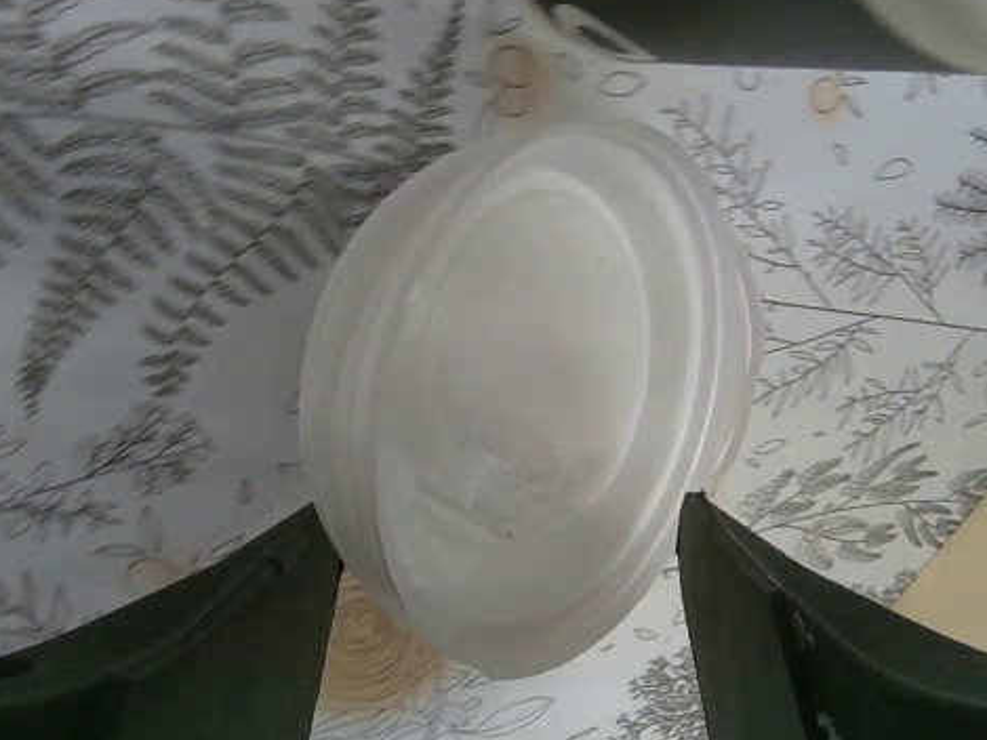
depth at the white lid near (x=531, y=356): 146 mm
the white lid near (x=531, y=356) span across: 81 mm
